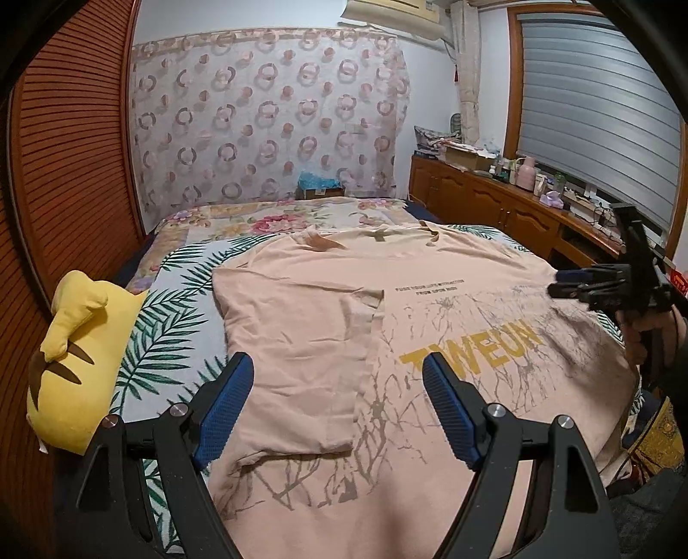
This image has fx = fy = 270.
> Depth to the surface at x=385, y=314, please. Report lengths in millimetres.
approx. 259 millimetres
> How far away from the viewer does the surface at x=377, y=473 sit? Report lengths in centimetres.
approx. 13.2 centimetres
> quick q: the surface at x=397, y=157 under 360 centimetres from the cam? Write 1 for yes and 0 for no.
1
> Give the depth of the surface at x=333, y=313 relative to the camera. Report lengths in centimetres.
approx. 25.5 centimetres
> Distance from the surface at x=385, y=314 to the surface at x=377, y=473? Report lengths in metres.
approx. 0.156 metres
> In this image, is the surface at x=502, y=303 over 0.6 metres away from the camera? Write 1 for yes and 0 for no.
0
